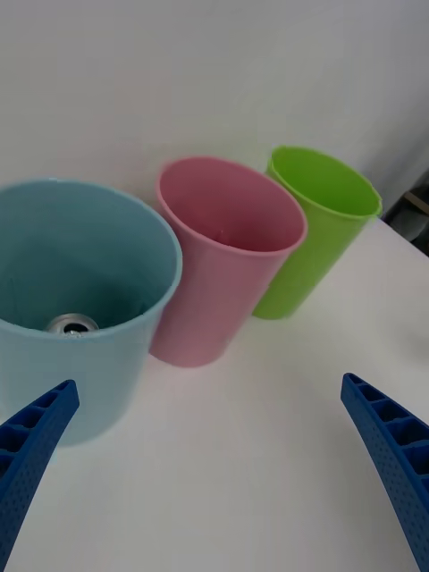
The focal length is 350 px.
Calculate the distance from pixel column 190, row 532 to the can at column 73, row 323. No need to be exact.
about 26 cm
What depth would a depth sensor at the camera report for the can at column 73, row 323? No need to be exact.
about 41 cm
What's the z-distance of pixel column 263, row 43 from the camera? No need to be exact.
about 44 cm
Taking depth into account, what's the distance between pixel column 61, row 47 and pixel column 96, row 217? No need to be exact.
about 16 cm
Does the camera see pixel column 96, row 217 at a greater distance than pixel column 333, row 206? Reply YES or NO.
NO
